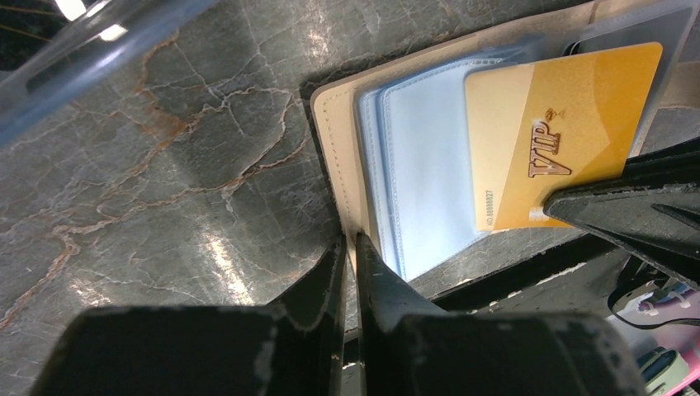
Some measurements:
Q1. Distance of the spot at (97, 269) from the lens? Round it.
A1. approx. 12 cm

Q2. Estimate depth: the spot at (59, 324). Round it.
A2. approx. 12 cm

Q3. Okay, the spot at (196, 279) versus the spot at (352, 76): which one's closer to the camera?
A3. the spot at (352, 76)

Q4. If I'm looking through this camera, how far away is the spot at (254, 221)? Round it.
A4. approx. 13 cm

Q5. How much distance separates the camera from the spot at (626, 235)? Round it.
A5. approx. 14 cm

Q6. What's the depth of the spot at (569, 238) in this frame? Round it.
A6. approx. 22 cm

